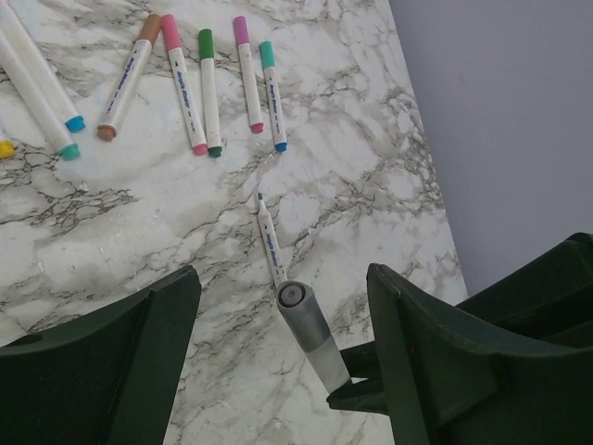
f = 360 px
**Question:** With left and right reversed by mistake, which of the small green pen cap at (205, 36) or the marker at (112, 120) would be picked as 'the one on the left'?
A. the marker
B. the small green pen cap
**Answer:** B. the small green pen cap

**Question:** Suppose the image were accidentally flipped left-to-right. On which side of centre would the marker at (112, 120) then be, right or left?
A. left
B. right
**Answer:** B. right

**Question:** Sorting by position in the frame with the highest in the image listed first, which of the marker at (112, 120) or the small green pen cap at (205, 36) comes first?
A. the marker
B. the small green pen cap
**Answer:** B. the small green pen cap

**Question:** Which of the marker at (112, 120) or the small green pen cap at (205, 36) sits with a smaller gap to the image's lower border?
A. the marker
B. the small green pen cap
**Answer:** A. the marker

